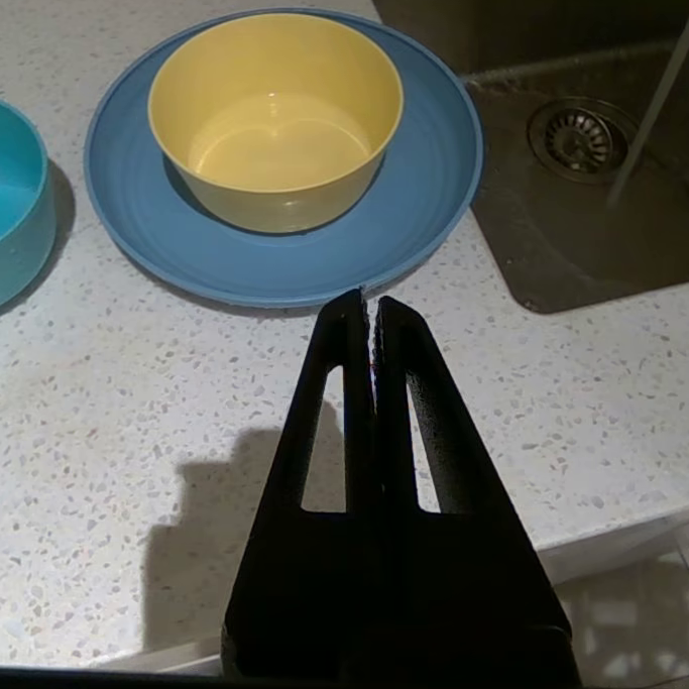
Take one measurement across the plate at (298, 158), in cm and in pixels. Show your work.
Real span ≈ 20.3 cm
Edges: (84, 158), (481, 158)
Apparent span = 481 − 84 = 397 px
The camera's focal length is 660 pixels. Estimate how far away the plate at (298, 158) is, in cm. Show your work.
Depth = focal length × real span / apparent span = 660 × 20.3 / 397 = 33.7 cm
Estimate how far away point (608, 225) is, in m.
0.601
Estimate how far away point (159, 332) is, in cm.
32.7
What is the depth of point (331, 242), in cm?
34.4
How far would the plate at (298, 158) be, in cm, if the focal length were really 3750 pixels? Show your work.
Depth = focal length × real span / apparent span = 3750 × 20.3 / 397 = 191.8 cm
